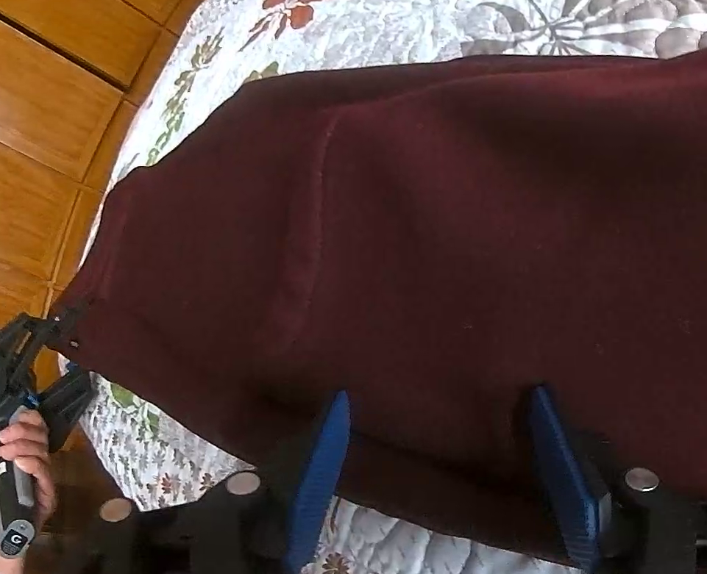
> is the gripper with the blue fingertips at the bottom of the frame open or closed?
It's open, with a wide gap between the two blue fingertips.
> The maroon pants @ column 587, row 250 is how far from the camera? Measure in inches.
4.7
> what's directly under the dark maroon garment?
a quilted floral bedspread
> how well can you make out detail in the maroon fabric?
Not very well, the fabric is dark and a bit soft, so only a few seams and folds show.
